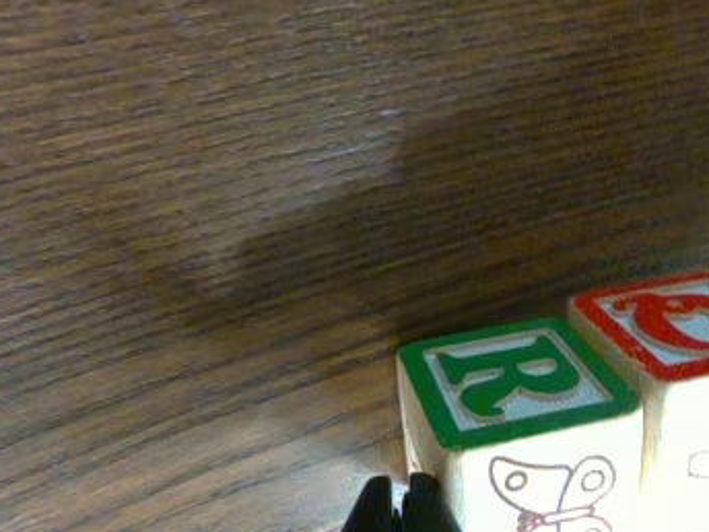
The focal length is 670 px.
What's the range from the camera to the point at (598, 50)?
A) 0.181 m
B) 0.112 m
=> B)
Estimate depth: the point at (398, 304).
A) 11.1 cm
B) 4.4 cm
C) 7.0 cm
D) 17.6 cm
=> A)
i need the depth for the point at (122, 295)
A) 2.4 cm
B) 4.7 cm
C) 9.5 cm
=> C)
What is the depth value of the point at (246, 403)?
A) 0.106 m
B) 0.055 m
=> A)
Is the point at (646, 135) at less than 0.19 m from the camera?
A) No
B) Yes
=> B)
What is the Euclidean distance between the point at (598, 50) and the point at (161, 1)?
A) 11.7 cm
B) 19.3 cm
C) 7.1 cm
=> C)
